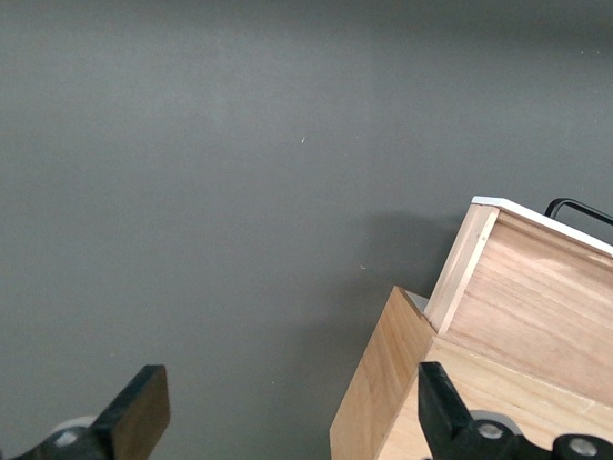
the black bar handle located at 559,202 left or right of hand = right
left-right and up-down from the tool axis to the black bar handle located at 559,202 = right 11.1 inches / up 2.5 inches
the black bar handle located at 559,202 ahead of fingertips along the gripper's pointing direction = 13.3 inches
